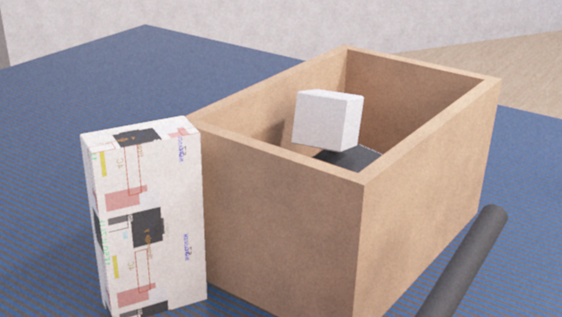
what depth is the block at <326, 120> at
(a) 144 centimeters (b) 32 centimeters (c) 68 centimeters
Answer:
c
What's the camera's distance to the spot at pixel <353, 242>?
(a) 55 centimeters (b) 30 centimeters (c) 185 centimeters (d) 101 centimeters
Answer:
a
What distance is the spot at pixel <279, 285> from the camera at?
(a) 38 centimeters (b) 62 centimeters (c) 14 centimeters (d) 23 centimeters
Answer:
b
